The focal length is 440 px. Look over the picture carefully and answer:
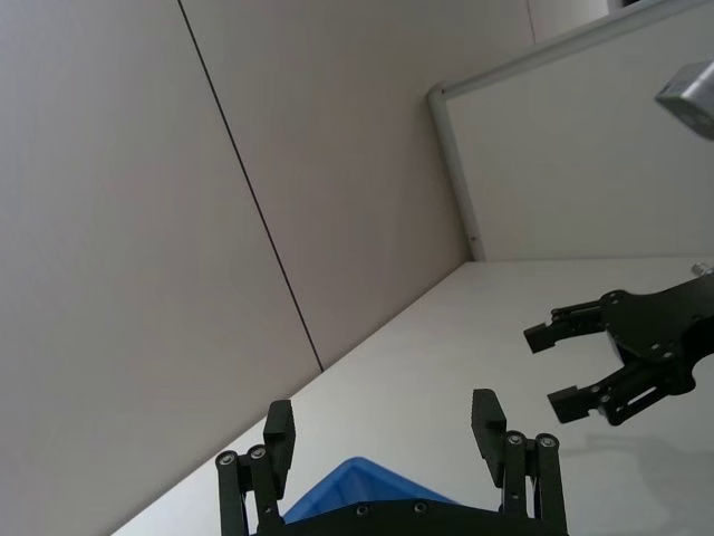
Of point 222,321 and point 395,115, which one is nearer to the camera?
point 222,321

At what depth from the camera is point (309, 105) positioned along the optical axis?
645 mm

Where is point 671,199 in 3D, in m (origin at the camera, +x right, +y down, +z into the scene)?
(0.449, -0.089, 0.626)

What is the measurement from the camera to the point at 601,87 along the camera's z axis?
2.060ft

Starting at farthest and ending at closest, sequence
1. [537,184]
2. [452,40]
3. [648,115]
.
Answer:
[452,40], [537,184], [648,115]

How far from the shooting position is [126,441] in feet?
1.517

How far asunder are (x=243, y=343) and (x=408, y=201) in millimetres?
392

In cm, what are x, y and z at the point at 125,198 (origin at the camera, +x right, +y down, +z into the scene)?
(-25.5, -6.9, 47.7)

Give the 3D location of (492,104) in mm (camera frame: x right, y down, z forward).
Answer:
(228, -267, 745)

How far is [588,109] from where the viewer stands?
0.651 meters

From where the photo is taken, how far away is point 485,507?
34.3 cm

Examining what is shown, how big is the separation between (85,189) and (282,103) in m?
0.283

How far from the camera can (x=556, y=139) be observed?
27.51 inches

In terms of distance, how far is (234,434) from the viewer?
55.0cm

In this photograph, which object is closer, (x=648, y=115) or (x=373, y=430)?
(x=373, y=430)

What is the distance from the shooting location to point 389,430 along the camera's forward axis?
0.479m

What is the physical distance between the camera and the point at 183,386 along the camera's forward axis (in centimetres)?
50.9

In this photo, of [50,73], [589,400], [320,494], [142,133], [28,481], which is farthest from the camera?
[142,133]

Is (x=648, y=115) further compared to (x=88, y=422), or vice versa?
(x=648, y=115)

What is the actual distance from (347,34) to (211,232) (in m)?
0.392

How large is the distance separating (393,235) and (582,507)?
51.3cm

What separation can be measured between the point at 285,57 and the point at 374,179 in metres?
0.231

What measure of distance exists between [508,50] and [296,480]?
1.019 meters
